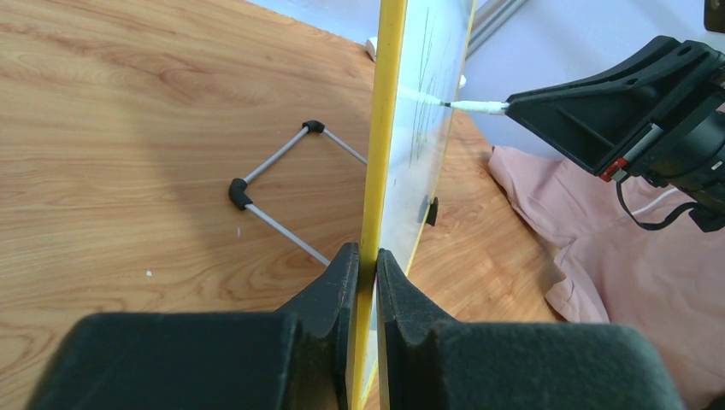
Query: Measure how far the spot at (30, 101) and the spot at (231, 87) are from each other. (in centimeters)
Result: Around 14.9 cm.
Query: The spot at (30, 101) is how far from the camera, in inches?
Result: 8.1 in or so.
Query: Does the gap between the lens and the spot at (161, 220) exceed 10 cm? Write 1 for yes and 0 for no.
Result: 1
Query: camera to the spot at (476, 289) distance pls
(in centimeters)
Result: The depth is 41.9 cm.
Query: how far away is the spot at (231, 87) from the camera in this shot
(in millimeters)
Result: Looks like 329 mm.
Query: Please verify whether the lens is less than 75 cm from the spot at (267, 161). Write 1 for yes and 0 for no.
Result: 1
